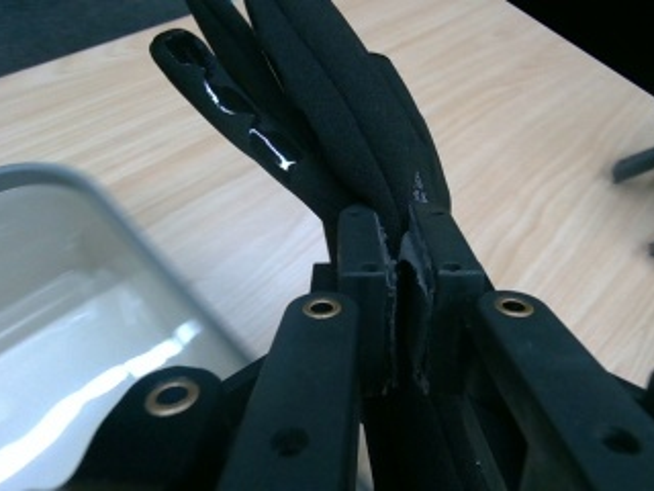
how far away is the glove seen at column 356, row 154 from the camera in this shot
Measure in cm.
11.3 cm.

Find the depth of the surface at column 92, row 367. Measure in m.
0.256 m.

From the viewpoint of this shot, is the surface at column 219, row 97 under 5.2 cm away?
No.

